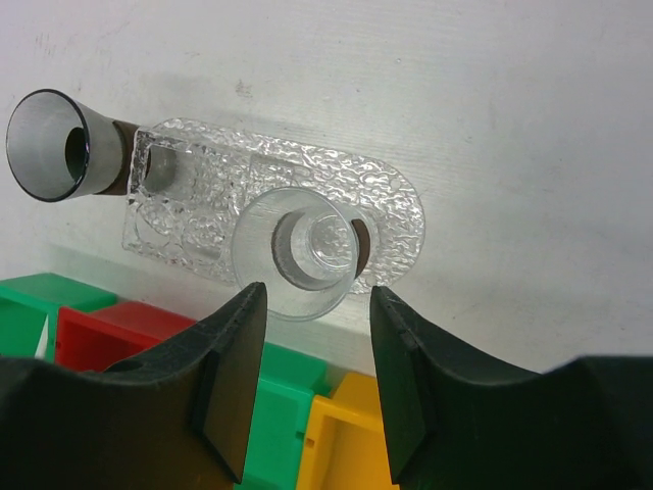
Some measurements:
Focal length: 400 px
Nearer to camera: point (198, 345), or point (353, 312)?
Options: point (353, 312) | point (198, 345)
point (198, 345)
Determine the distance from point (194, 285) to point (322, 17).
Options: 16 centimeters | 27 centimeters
27 centimeters
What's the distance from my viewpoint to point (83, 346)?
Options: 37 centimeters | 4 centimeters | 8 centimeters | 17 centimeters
37 centimeters
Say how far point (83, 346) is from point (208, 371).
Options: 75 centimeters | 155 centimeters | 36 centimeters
36 centimeters
